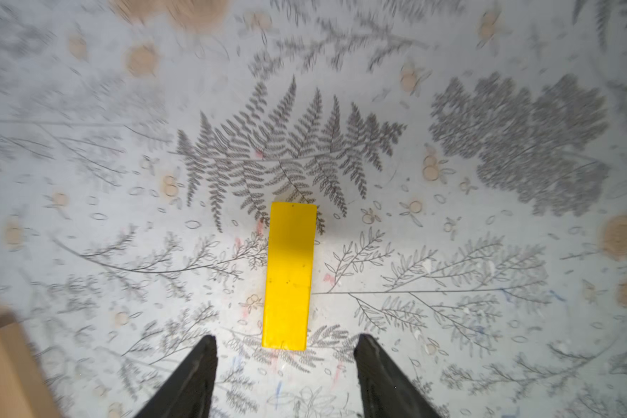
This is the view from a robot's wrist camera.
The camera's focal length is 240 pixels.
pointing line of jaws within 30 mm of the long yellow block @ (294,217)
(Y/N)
Y
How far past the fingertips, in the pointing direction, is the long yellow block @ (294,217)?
72 mm.
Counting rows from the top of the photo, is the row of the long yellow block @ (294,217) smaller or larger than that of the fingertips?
Smaller.
